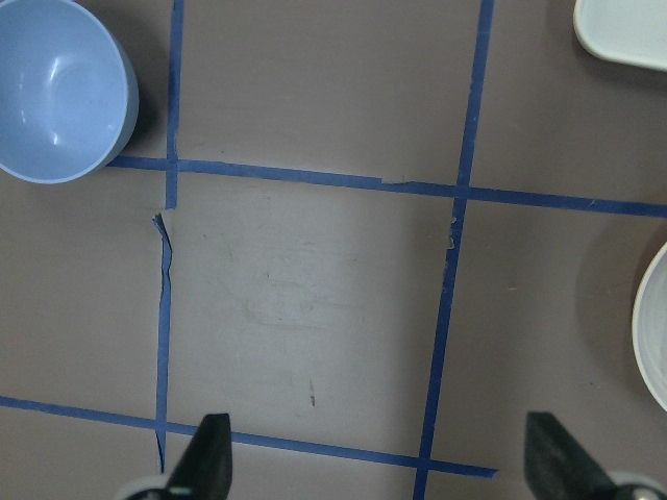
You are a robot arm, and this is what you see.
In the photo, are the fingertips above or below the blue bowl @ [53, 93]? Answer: Below.
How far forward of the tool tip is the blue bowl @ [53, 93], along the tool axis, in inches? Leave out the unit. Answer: 10
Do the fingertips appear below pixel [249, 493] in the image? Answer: Nope.
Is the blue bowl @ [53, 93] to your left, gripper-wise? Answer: Yep.
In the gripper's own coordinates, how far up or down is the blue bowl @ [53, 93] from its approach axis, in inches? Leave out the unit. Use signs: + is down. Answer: -6
